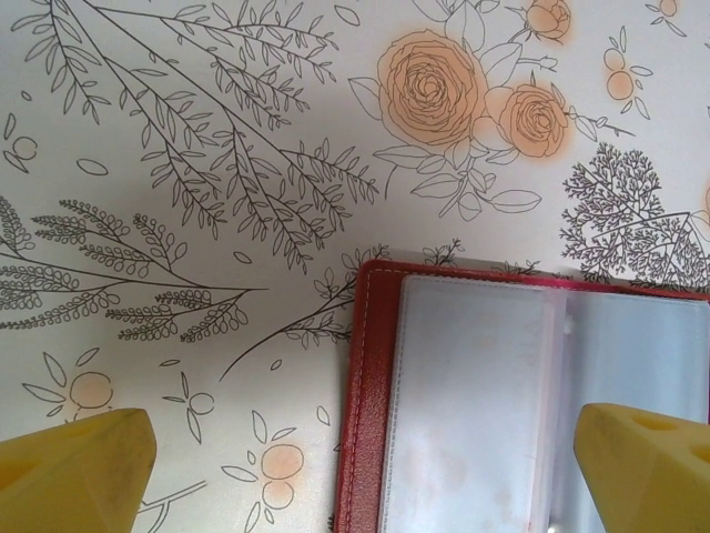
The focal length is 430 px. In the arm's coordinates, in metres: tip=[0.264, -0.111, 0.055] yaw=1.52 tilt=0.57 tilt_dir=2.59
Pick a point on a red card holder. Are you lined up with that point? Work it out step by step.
Red card holder: pixel (381, 278)
Spot straight below the gripper: (325, 382)
Offset right in the image ~ 0.016 m
Offset up in the image ~ 0.032 m
Image right, in the arm's axes = (cos(yaw), sin(yaw)) = (cos(1.52), sin(1.52)) = (0.051, 0.999)
Image up, in the arm's axes = (-sin(yaw), cos(yaw)) = (-0.999, 0.051)
Move = offset right * image right + offset up * image up = 0.016 * (0.051, 0.999) + 0.032 * (-0.999, 0.051) = (-0.031, 0.018) m
New position = tip + move = (0.264, -0.111) + (-0.031, 0.018) = (0.233, -0.093) m
Length of the move = sqrt((-0.031)**2 + 0.018**2) = 0.036 m
Lined up (within 0.02 m)? 0.036 >= 0.02, so no
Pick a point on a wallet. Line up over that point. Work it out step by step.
Wallet: pixel (477, 366)
Spot straight below the gripper: (325, 382)
Offset right in the image ~ 0.050 m
Offset up in the image ~ 0.003 m
Image right, in the arm's axes = (cos(yaw), sin(yaw)) = (cos(1.52), sin(1.52)) = (0.051, 0.999)
Image up, in the arm's axes = (-sin(yaw), cos(yaw)) = (-0.999, 0.051)
Move = offset right * image right + offset up * image up = 0.050 * (0.051, 0.999) + 0.003 * (-0.999, 0.051) = (0.000, 0.050) m
New position = tip + move = (0.264, -0.111) + (0.000, 0.050) = (0.264, -0.061) m
Length of the move = sqrt(0.000**2 + 0.050**2) = 0.050 m
Lined up already (within 0.02 m)? 0.050 >= 0.02, so no
